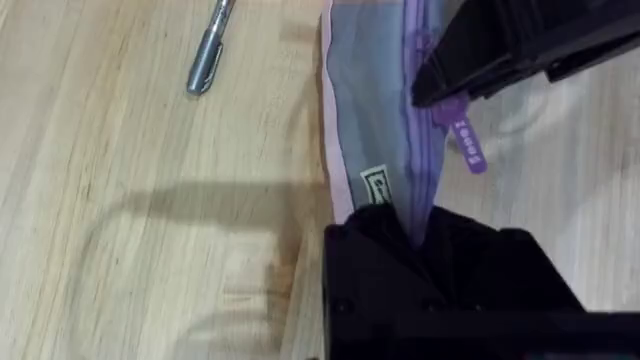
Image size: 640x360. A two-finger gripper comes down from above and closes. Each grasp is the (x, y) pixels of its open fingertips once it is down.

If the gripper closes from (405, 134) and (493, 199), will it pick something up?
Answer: Yes

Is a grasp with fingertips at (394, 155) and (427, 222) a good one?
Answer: No

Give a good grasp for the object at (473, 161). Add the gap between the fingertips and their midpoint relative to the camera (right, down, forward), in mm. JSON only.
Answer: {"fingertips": [[447, 128], [451, 206]], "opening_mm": 41, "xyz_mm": [70, -9, 192]}

